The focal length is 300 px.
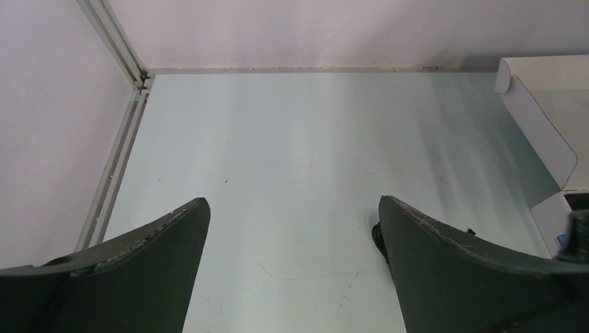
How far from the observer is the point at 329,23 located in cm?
54.1

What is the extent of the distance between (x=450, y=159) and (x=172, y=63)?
1.865 ft

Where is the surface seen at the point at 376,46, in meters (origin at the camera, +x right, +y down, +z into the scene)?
(0.158, -0.238, 0.587)

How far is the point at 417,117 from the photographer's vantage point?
0.55 m

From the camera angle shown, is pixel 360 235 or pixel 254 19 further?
pixel 254 19

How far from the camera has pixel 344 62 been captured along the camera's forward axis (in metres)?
0.62

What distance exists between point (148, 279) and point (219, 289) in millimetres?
343

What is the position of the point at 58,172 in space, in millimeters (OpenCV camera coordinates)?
(-350, 8, 435)

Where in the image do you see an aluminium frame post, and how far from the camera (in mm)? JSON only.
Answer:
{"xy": [111, 35], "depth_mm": 536}

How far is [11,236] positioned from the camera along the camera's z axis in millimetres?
364

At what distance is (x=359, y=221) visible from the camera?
0.45 meters

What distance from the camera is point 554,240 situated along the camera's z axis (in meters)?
0.41

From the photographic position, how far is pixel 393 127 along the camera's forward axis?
0.54 metres

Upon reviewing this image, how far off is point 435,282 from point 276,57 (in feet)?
1.92

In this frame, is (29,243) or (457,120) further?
(457,120)

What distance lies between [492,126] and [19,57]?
730mm

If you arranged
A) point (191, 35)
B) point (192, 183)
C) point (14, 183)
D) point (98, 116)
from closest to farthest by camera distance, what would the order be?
point (14, 183) < point (192, 183) < point (98, 116) < point (191, 35)

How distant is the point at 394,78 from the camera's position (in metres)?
0.60
